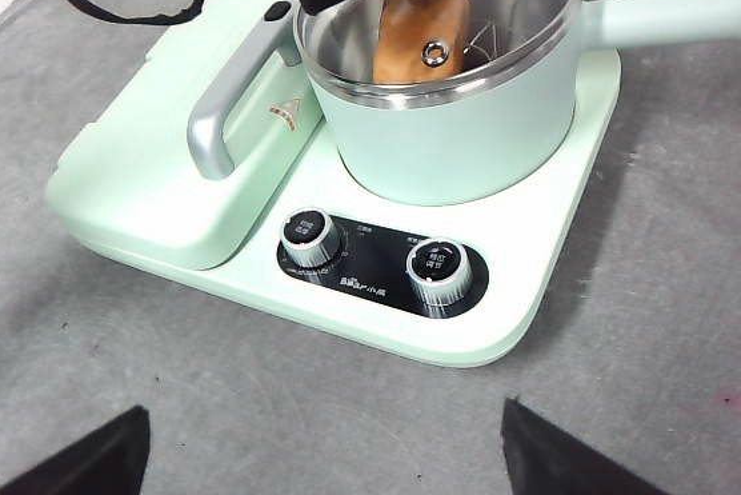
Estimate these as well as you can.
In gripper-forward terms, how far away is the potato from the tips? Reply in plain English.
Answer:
The potato is 25.1 centimetres ahead.
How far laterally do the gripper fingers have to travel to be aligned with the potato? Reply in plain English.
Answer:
Probably 5.1 centimetres right.
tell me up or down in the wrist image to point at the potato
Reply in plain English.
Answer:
Up, as the camera sees it.
